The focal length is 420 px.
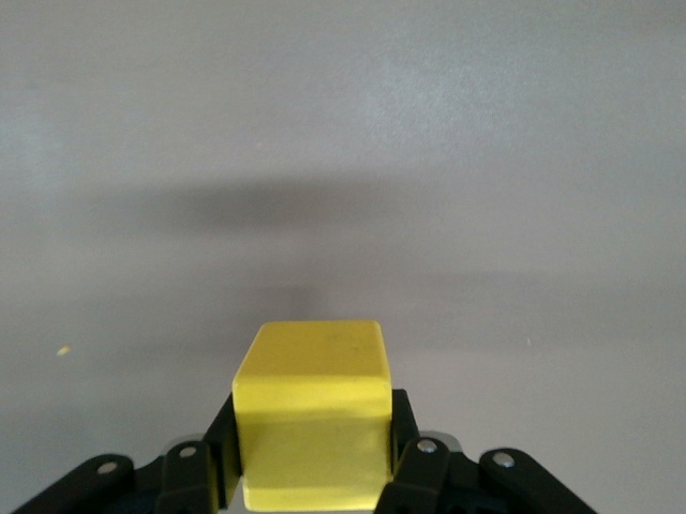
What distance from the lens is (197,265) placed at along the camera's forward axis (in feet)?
0.878

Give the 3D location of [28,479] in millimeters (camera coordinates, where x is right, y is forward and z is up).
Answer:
(-242, 315, -169)

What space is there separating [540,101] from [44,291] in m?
0.335

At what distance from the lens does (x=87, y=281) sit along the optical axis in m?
0.272

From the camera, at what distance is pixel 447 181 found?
0.250m

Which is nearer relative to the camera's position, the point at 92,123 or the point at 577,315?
the point at 92,123

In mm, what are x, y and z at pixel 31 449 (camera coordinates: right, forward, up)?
(-235, 308, -143)

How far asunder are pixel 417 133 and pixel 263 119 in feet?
0.299

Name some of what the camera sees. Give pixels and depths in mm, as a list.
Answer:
- block (312, 411): 127 mm

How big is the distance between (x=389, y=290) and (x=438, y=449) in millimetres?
159

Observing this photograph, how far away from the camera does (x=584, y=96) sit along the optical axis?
236 millimetres

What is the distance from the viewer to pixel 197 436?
30.1 centimetres

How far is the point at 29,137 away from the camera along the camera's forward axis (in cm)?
24.9

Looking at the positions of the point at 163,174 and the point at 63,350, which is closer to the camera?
the point at 163,174

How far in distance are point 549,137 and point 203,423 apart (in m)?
0.298

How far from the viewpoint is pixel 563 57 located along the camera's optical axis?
23.1cm

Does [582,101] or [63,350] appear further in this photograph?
[63,350]

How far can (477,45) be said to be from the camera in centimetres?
23.0
